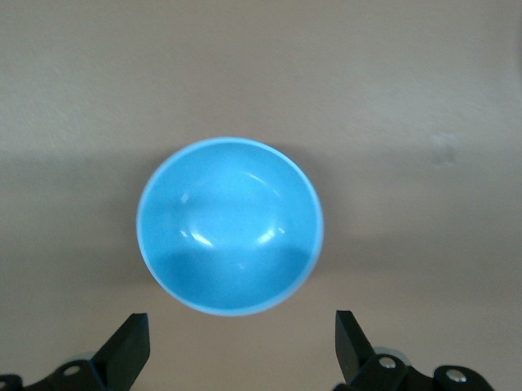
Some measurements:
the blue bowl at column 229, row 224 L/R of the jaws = left
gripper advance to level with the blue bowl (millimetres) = 113
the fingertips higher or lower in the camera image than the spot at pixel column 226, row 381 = higher
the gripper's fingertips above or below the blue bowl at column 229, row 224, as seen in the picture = below
